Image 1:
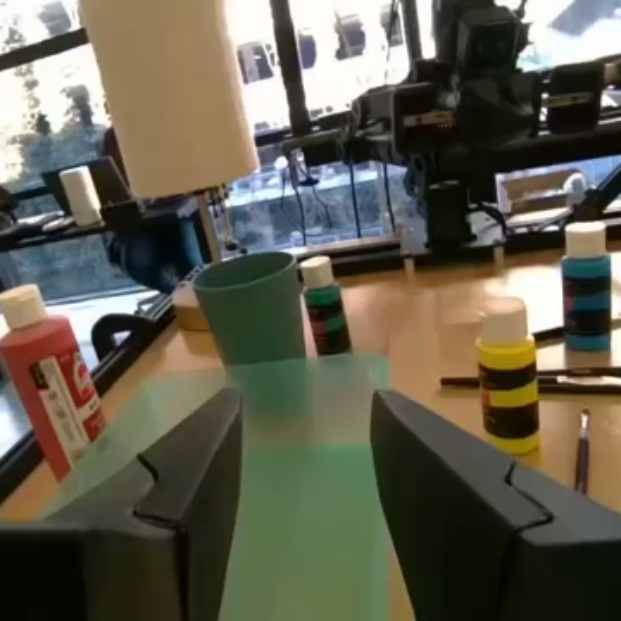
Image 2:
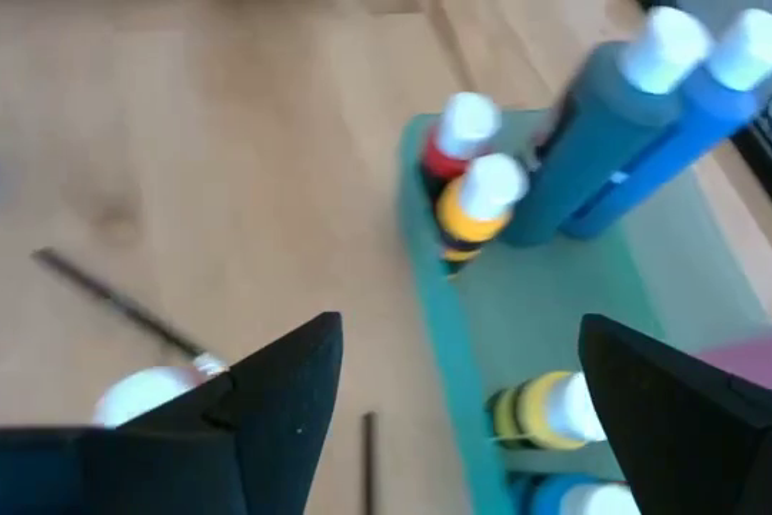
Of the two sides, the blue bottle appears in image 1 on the right.
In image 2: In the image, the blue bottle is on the right.
